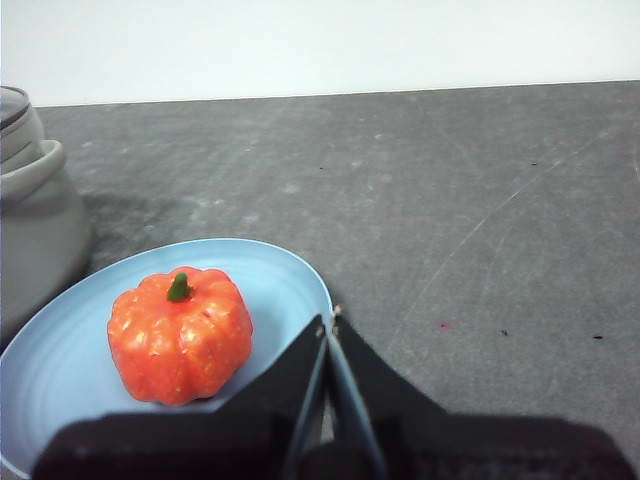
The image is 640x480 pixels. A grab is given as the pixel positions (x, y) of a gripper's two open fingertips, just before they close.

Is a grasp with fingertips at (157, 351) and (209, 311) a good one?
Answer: No

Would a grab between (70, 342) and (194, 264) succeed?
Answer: No

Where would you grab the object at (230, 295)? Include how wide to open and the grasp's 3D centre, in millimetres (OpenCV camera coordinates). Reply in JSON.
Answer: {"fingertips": [[97, 363], [255, 297]], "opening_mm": 90, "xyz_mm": [-84, 51, 257]}

